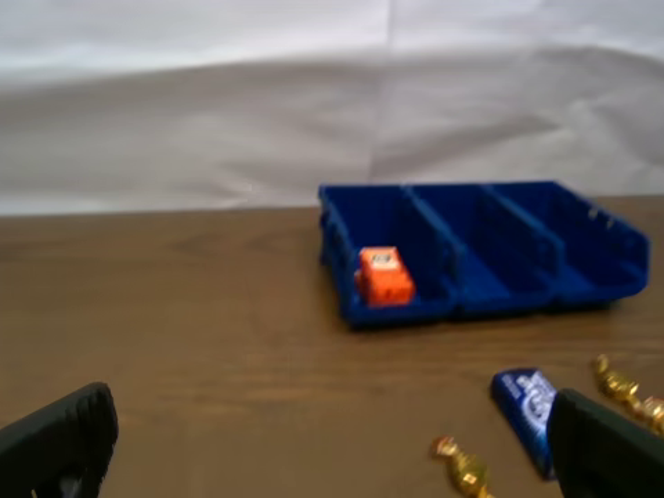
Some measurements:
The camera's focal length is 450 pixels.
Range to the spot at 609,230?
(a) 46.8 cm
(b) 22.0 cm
a
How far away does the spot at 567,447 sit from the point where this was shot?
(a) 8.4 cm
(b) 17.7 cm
a
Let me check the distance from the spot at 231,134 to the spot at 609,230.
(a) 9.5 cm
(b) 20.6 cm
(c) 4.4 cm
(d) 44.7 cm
d
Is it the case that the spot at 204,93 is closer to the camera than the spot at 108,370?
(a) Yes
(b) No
b
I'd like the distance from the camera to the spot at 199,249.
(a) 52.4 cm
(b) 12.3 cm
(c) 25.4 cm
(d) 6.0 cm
a
